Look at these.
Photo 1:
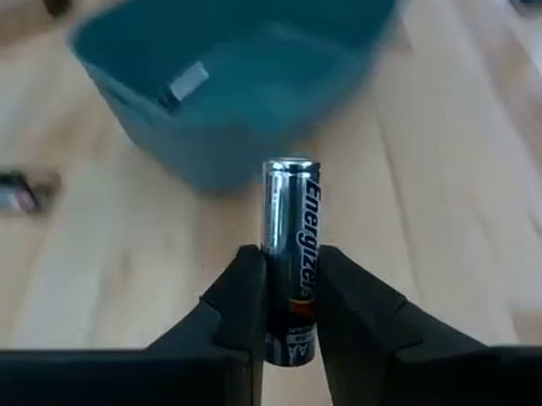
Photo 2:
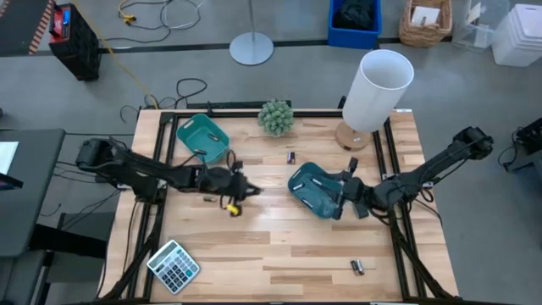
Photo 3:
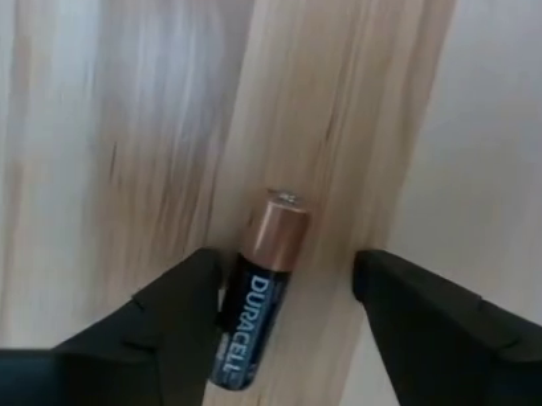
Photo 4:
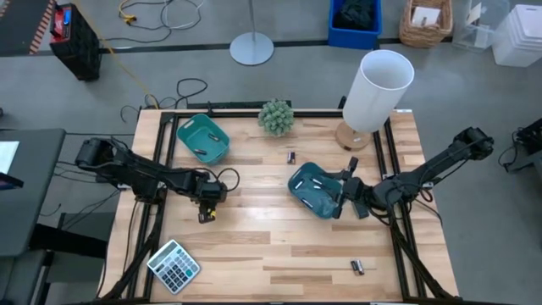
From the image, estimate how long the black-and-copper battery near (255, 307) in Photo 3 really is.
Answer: 4 centimetres
